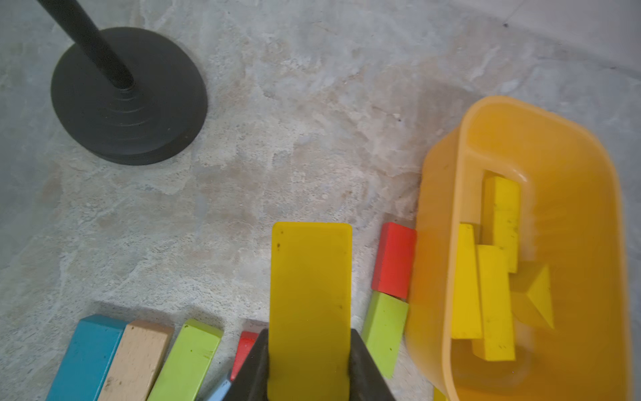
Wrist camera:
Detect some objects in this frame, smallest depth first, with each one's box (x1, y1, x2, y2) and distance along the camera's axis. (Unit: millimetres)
- blue block: [46, 315, 127, 401], 149 mm
- natural wood block: [98, 320, 174, 401], 154 mm
- green block: [147, 319, 223, 401], 157 mm
- red block: [230, 331, 259, 381], 168 mm
- black round stand: [38, 0, 207, 165], 177 mm
- green block: [362, 291, 409, 378], 191 mm
- red block: [372, 222, 416, 299], 202 mm

